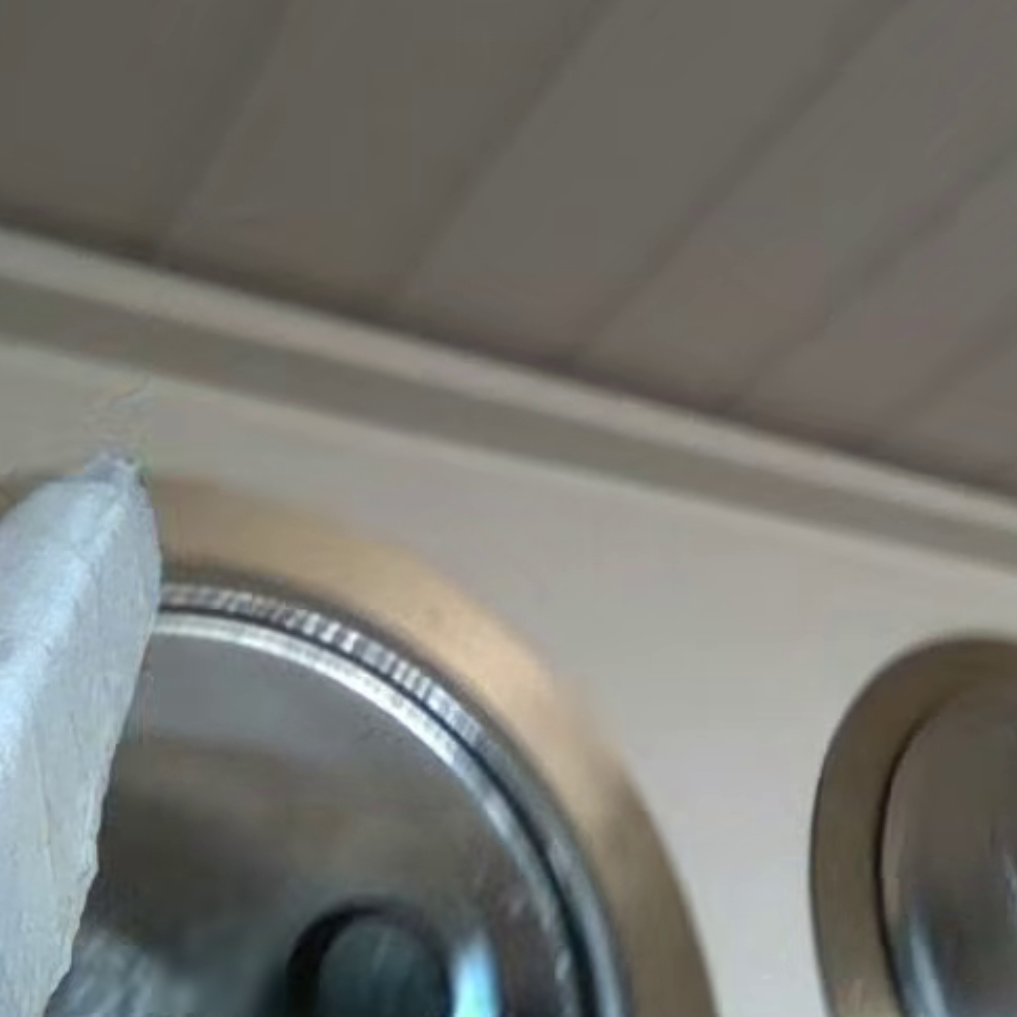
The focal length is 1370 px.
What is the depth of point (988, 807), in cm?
52.3
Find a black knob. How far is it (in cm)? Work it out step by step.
Location: (372, 965)
Edges: (286, 990), (450, 990)
Size in pixels = 450 - 286 = 164 px
Physical size ≈ 4.0 cm
Depth = focal length × physical size / size in pixels = 1370 × 4.0 / 164 = 33.4 cm
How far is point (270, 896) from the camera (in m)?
0.354
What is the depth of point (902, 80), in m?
0.398
